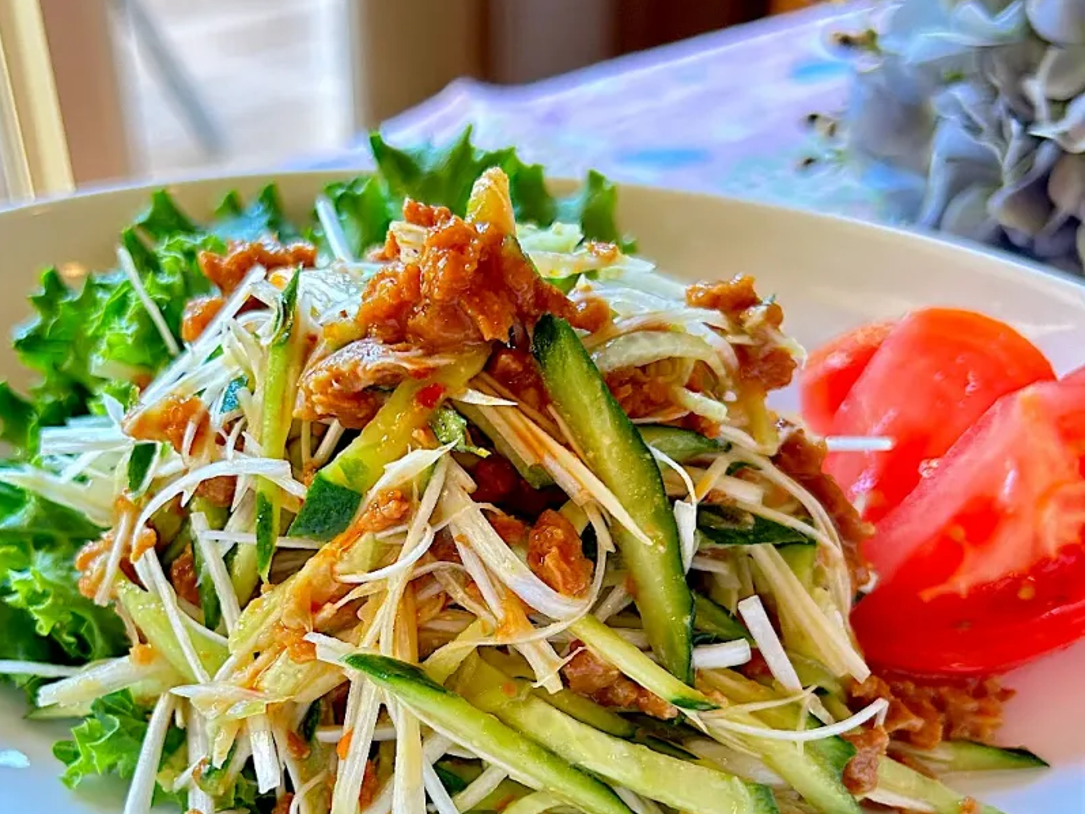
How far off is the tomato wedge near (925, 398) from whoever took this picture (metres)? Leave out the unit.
0.294
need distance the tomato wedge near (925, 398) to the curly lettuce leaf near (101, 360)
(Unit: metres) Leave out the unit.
0.125
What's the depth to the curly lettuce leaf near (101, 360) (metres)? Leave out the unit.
0.298
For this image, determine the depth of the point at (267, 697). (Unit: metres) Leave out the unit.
0.254
